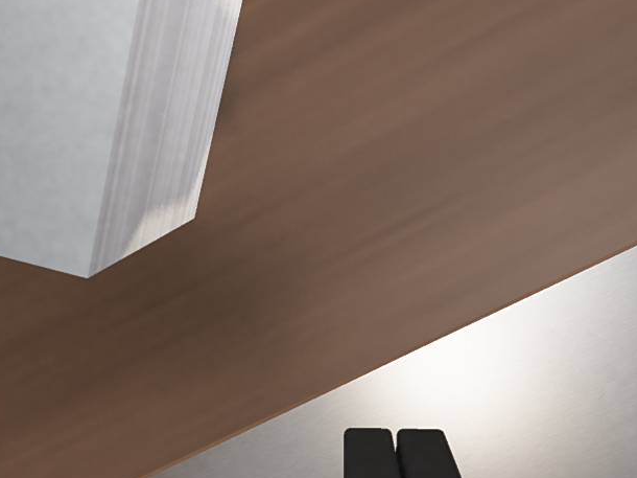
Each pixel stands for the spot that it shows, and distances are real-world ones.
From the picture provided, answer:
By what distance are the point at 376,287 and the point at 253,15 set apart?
68 mm

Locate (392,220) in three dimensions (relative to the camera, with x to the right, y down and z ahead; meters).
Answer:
(0.017, -0.004, 0.123)

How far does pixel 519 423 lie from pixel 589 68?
1.11 metres

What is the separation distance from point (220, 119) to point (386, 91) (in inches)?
1.52

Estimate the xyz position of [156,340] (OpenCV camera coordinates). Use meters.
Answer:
(-0.041, 0.025, 0.129)

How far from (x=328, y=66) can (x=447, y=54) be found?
1.05 inches

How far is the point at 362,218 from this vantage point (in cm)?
12.3

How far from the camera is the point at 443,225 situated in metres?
0.12

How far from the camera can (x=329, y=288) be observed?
0.13 m

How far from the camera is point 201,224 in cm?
12.4

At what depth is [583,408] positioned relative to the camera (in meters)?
1.07

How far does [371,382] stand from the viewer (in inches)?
41.96

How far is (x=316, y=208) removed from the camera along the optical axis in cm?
12.2

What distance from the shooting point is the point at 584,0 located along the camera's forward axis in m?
0.11
